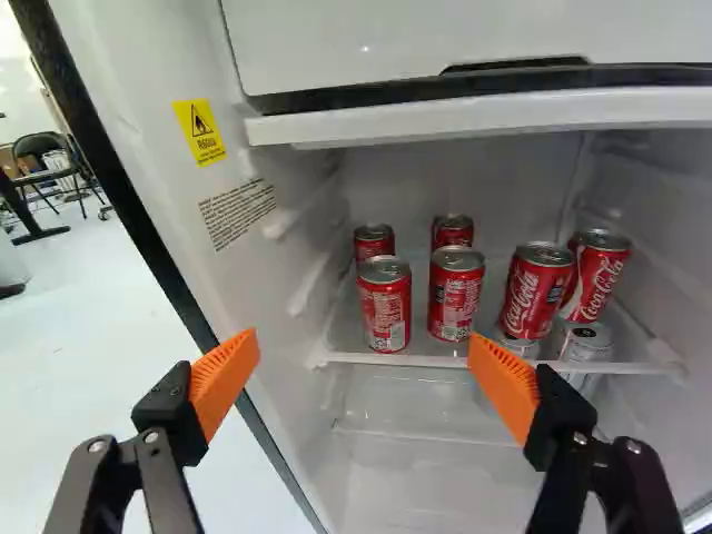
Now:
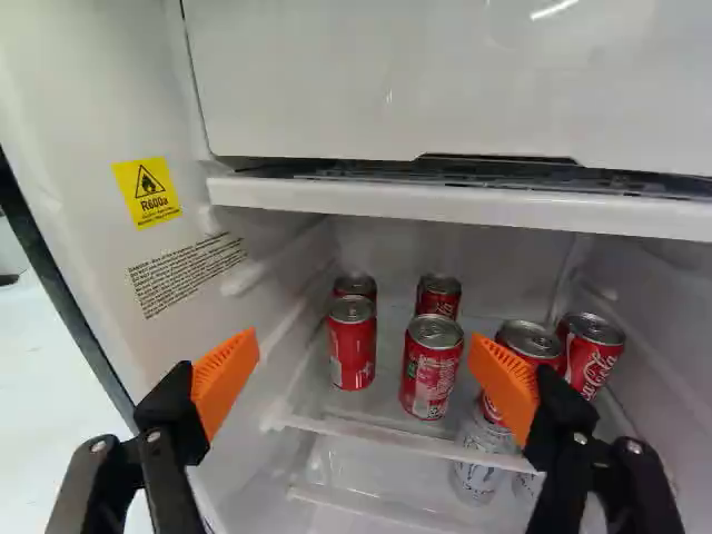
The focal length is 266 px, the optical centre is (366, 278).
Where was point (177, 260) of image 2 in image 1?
[230, 200]
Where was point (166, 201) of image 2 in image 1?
[214, 143]
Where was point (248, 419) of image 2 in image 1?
[298, 355]
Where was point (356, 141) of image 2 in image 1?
[384, 63]
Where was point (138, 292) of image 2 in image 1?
[208, 225]
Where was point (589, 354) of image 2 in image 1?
[598, 262]
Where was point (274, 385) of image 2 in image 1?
[313, 327]
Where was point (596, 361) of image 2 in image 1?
[605, 267]
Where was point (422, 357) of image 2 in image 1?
[448, 281]
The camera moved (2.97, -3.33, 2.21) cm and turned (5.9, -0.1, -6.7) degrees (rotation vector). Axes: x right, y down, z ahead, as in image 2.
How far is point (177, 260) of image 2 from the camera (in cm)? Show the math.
Same point in image 1: (230, 200)
Lens distortion: small
Corrected for the turn = (230, 200) rotated by (-5.9, 0.1, 6.7) degrees = (242, 214)
Shift in x = 242 − 177 = 65 px
Pixels from centre = 242 − 366 = -124 px
Depth = (focal length × move right − pixels from centre × move ahead) ÷ shift = (266 × 2.97 − (-124) × 2.21) ÷ 65 = (790.02 − (-274.04)) ÷ 65 = 1064.06 ÷ 65 = 16.4 cm
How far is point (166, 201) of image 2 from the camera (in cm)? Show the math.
Same point in image 1: (214, 143)
Lens distortion: small
Corrected for the turn = (214, 143) rotated by (-5.9, 0.1, 6.7) degrees = (236, 160)
Shift in x = 236 − 166 = 70 px
Pixels from centre = 236 − 366 = -130 px
Depth = (focal length × move right − pixels from centre × move ahead) ÷ shift = (266 × 2.97 − (-130) × 2.21) ÷ 70 = (790.02 − (-287.3)) ÷ 70 = 1077.32 ÷ 70 = 15.4 cm
